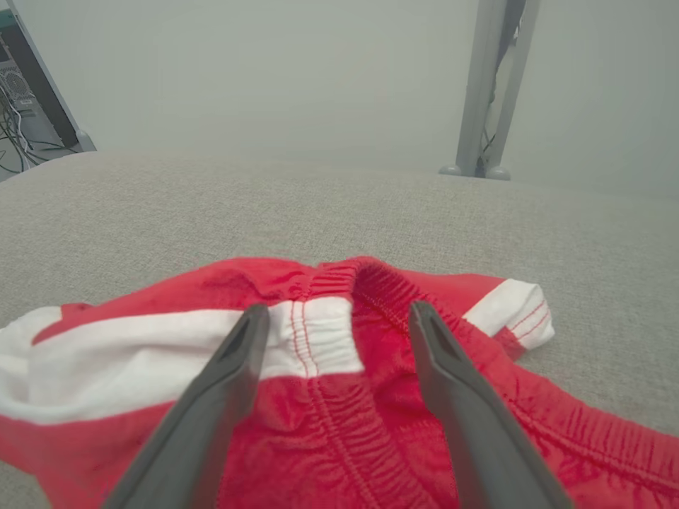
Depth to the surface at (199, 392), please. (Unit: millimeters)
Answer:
Maybe 69 millimeters.
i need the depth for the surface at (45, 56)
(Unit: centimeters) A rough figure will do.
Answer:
That's 80 centimeters.
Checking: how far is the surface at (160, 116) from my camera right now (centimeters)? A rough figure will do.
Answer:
I'd say 78 centimeters.
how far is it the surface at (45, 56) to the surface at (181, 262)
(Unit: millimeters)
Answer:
Somewhere around 922 millimeters.
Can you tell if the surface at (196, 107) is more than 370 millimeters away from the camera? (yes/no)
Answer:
yes
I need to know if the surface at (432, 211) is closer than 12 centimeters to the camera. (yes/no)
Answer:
no
